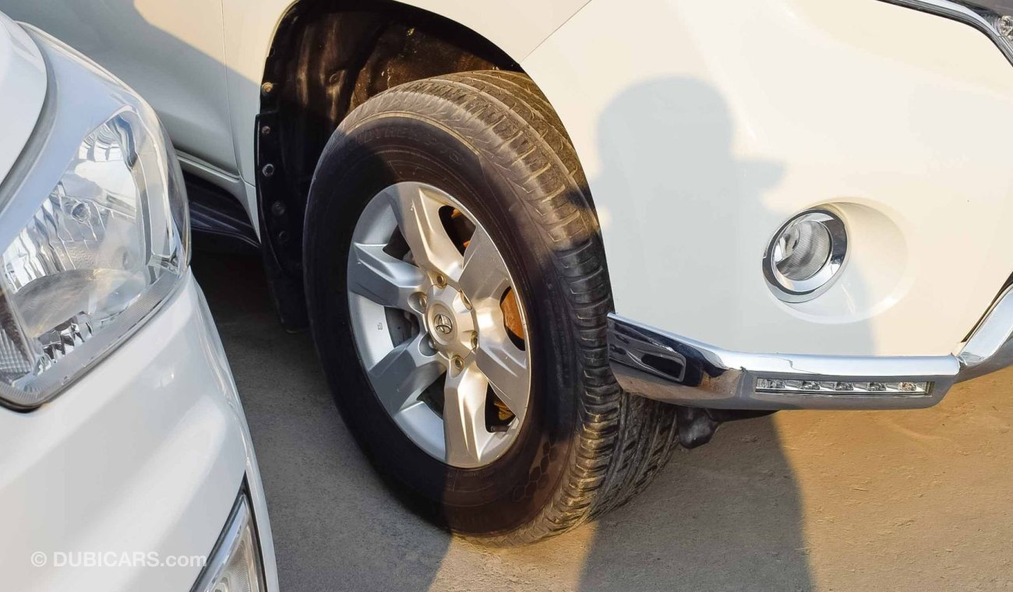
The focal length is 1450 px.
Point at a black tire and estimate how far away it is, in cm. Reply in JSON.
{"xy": [551, 286], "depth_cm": 222.4}
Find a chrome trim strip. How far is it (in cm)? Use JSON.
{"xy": [742, 375], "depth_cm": 207.3}
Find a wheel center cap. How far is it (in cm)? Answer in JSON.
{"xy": [449, 322], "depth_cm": 248.0}
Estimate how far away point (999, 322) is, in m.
2.131
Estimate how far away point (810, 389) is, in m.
2.099
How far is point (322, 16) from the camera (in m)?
2.630
